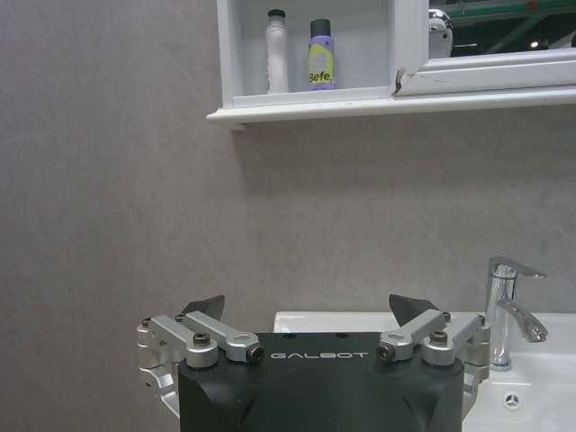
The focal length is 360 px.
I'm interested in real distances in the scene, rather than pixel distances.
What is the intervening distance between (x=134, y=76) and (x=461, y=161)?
65.2cm

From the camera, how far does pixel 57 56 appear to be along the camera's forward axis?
0.721 m

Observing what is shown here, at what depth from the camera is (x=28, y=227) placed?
30.71 inches

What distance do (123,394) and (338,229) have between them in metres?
0.624

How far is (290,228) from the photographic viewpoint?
0.702 meters

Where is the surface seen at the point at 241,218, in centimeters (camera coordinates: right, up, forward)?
(-9.6, 0.4, 71.2)

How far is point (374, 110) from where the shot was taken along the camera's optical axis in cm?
54.0

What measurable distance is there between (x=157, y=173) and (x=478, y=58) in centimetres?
60.2

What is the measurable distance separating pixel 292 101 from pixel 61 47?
20.47 inches

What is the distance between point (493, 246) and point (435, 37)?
15.05 inches

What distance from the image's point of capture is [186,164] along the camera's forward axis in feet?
2.342

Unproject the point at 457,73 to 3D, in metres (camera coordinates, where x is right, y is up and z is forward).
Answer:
(0.247, 0.216, 0.517)

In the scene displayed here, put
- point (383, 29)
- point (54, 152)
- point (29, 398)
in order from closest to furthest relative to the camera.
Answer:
point (383, 29) → point (54, 152) → point (29, 398)

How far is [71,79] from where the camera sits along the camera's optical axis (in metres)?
0.723

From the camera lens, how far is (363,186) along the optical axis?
67.2 centimetres

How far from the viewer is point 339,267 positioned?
0.699 meters

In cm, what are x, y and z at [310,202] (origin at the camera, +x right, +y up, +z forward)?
(4.2, 3.5, 68.9)

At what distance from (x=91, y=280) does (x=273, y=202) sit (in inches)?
17.56

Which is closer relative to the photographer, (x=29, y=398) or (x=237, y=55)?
(x=237, y=55)

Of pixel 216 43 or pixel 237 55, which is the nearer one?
pixel 237 55

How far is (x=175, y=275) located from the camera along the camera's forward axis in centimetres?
74.9

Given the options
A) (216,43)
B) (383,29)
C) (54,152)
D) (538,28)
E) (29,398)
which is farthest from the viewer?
(29,398)

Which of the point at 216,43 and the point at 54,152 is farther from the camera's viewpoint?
the point at 54,152
